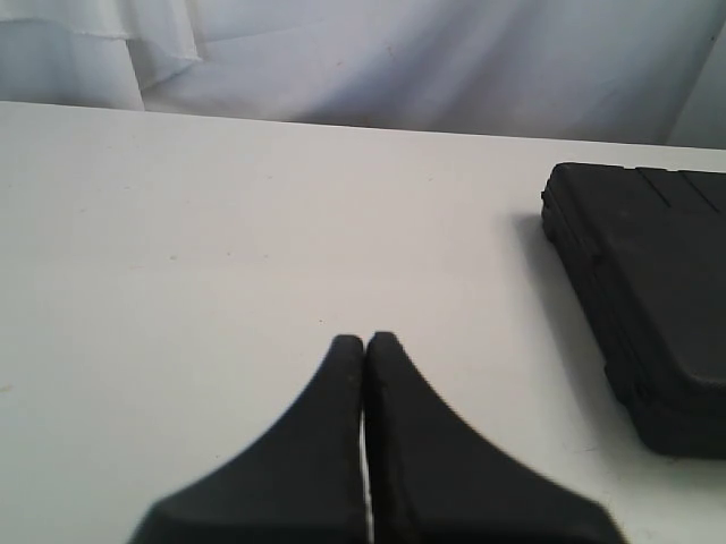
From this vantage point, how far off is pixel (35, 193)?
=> About 51.6 cm.
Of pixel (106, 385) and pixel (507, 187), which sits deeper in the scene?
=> Pixel (507, 187).
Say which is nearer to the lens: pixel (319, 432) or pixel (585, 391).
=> Pixel (319, 432).
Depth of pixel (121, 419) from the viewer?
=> About 31.8 cm.
